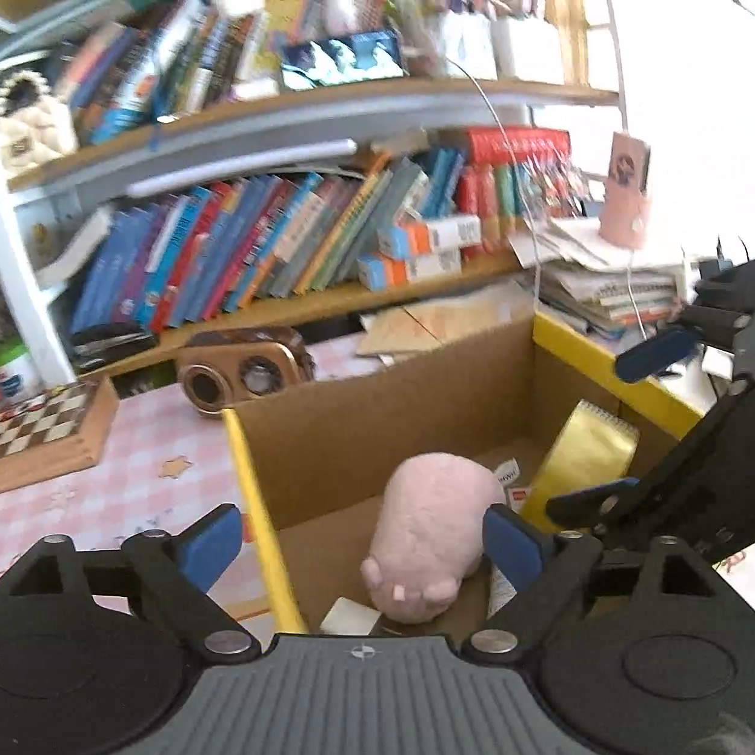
How far off is the soft pink plush toy from whoever took this picture? A rough figure will do. Answer: 0.23 m
Quick check: the soft pink plush toy wider than 0.1 m? Write 1 for yes and 0 for no. Answer: 0
Distance from the soft pink plush toy seen at [432, 540] to the yellow-rimmed cardboard box seen at [498, 363]? A rough figure will do. Answer: 0.15 m
